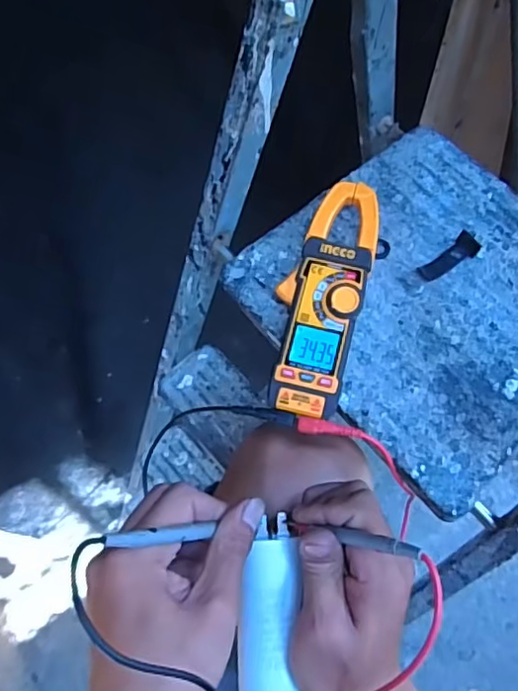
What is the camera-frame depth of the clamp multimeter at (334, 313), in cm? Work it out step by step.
Opposite edges: (361, 183), (285, 411)
True size across the view: about 18.6 cm
Size in the image = sqrt((361 - 285)^2 + (411 - 183)^2) = 240 px
Focal length: about 590 px
Depth = focal length * true size / size in the image = 590 * 18.6 / 240 = 45.7 cm
